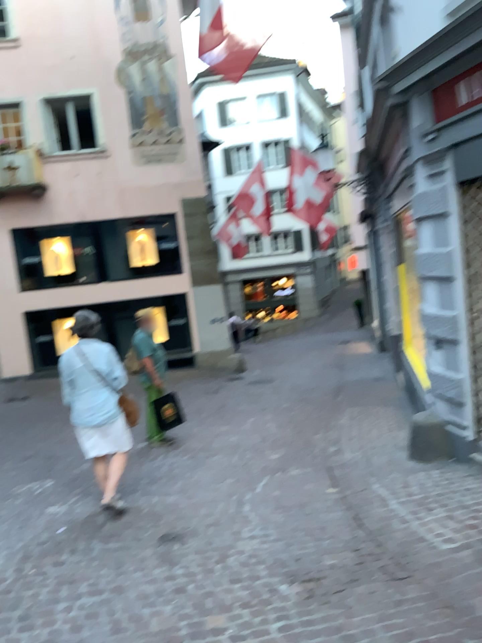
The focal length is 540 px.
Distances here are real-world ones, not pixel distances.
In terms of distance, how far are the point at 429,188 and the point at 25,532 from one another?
433 centimetres

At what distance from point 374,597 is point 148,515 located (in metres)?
2.03

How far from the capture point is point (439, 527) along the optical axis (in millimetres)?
3406

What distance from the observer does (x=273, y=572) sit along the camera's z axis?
3027mm

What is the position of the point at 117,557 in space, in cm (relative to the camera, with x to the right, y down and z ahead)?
(-78, 156, 344)

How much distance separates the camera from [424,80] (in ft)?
13.4

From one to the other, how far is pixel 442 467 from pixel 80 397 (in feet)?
9.46

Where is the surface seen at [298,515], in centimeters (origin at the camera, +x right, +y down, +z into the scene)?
(41, 140, 374)

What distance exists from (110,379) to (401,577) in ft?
8.46

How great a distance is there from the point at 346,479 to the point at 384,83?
3288mm

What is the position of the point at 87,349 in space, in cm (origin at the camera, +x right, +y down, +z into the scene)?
(-122, 28, 431)

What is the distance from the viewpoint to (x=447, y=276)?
15.1 ft

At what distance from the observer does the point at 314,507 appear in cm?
384

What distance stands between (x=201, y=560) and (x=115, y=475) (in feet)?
4.31

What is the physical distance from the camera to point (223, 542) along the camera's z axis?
11.3 ft

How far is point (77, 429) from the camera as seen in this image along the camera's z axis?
14.1ft

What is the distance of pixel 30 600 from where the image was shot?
3.06 m

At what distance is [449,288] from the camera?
15.0 feet
